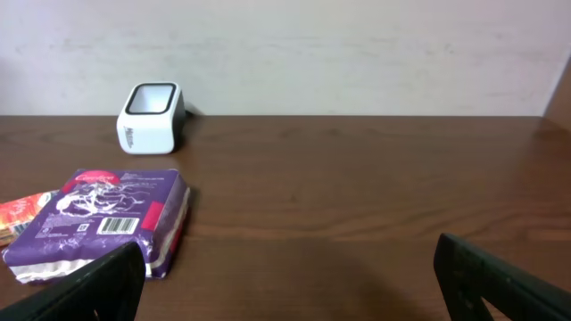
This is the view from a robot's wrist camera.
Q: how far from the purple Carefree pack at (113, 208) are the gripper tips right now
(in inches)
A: Close to 9.5 inches.
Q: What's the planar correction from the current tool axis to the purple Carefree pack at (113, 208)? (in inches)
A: It's 6.4 inches left and 3.3 inches down in the gripper's frame.
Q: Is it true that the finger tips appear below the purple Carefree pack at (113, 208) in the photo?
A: Yes.
